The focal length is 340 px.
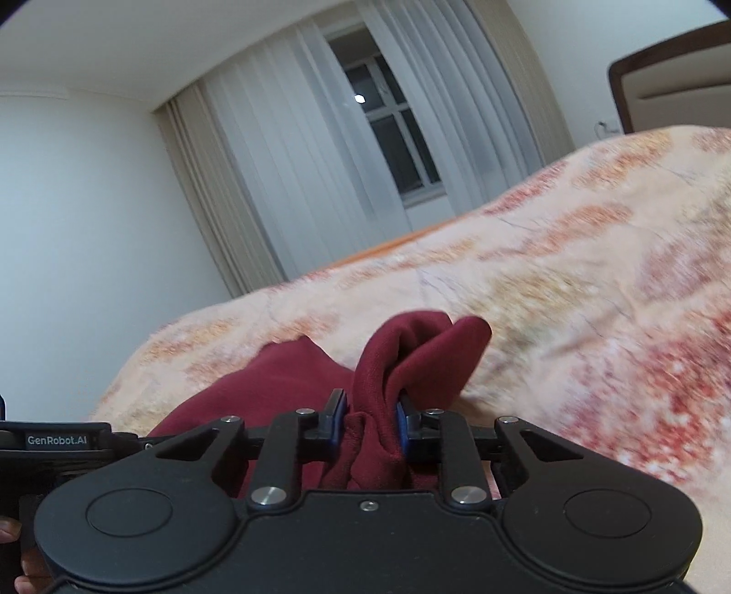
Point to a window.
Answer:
(393,151)

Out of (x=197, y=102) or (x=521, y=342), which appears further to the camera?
(x=197, y=102)

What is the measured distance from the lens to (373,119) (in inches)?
120.35

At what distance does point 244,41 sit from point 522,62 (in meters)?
2.35

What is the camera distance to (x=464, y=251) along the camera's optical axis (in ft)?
1.93

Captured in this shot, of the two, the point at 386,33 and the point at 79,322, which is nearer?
the point at 79,322

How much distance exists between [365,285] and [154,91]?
123.74 inches

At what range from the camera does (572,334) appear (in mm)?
262

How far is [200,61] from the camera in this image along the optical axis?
6.834 feet

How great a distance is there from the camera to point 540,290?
0.34 metres

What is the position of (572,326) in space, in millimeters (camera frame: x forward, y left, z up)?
(270, -183, -11)

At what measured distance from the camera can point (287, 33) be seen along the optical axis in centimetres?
213.0

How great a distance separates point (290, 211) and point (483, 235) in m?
2.42

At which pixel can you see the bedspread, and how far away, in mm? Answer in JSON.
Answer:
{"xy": [594, 274], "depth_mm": 322}

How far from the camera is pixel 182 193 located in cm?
259.3

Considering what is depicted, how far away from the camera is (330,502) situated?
5.5cm

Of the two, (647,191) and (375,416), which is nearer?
(375,416)

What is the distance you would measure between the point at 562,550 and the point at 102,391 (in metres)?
2.02

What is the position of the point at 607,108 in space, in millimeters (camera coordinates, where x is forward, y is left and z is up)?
(1542, -1577, 1368)
